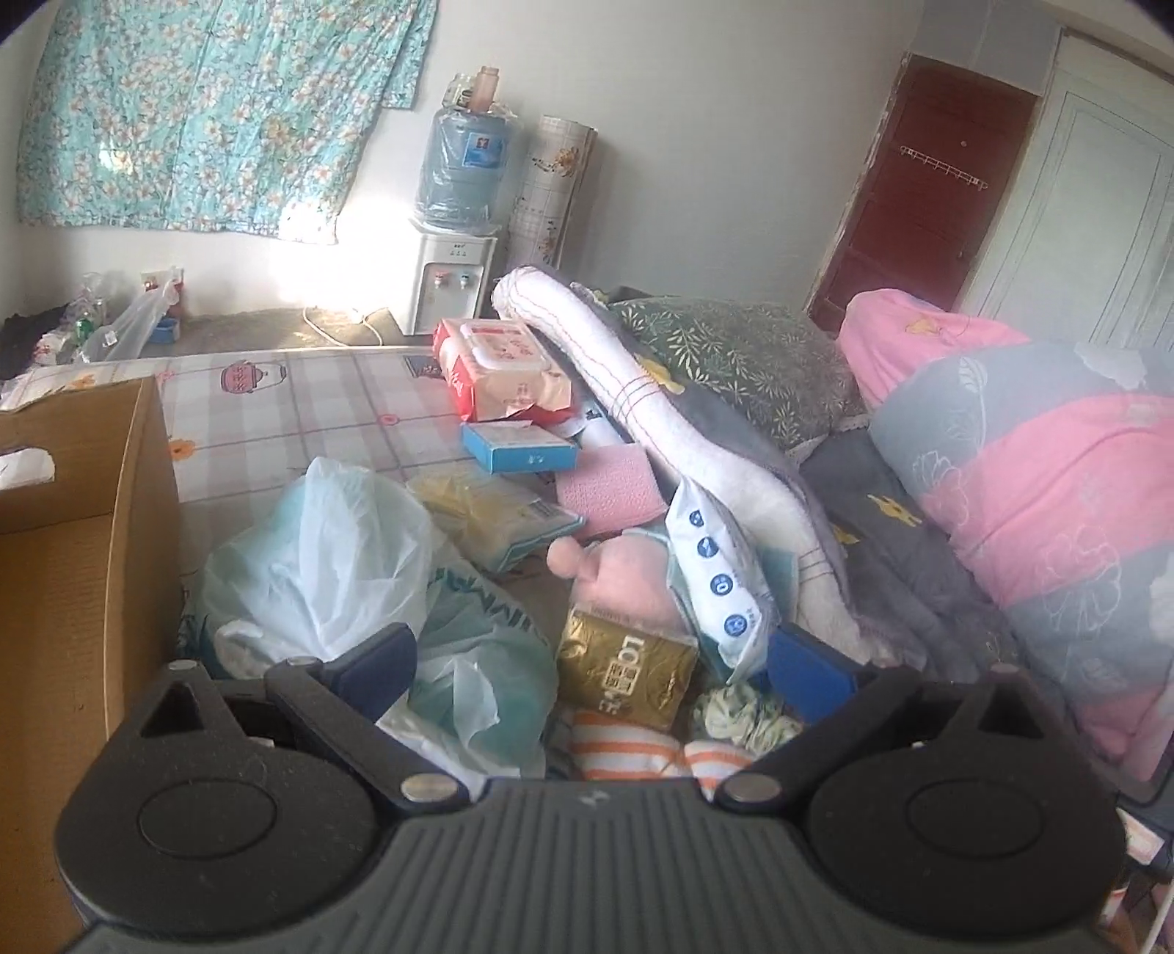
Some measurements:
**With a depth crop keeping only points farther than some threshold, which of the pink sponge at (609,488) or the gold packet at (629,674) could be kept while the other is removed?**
the pink sponge

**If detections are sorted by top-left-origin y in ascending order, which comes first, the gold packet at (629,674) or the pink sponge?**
the pink sponge

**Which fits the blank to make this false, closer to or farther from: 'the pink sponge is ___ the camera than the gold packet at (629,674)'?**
closer to

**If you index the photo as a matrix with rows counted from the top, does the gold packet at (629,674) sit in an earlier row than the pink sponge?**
no

